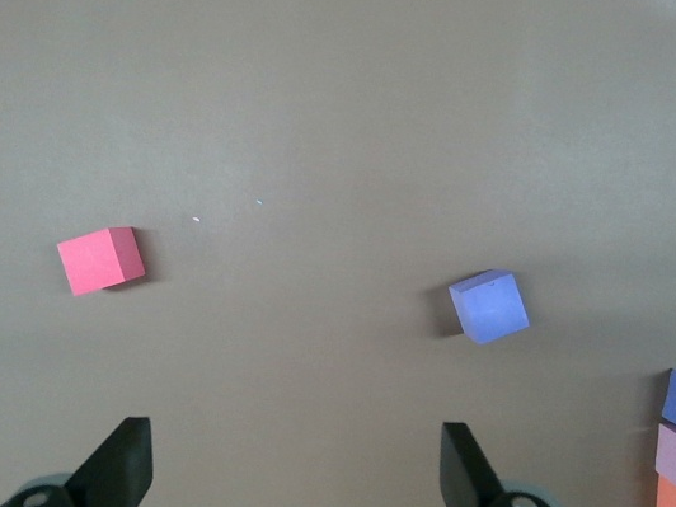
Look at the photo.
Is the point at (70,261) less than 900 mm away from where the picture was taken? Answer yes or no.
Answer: Yes.
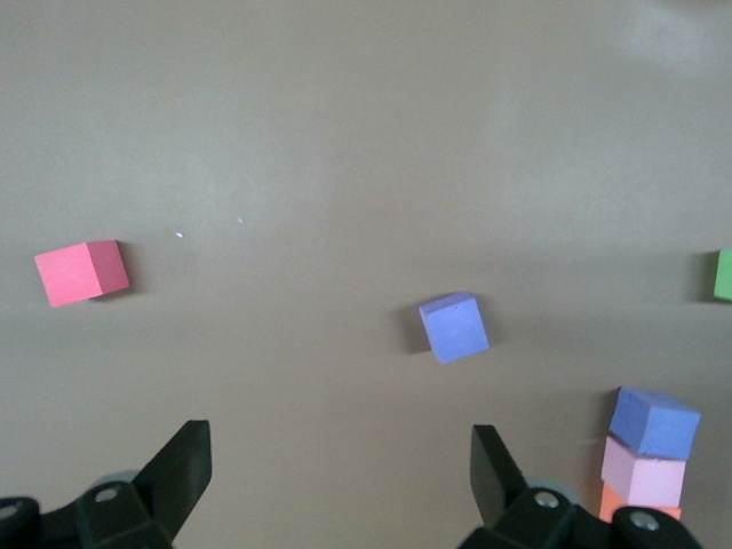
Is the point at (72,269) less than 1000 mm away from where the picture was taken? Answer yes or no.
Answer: Yes.
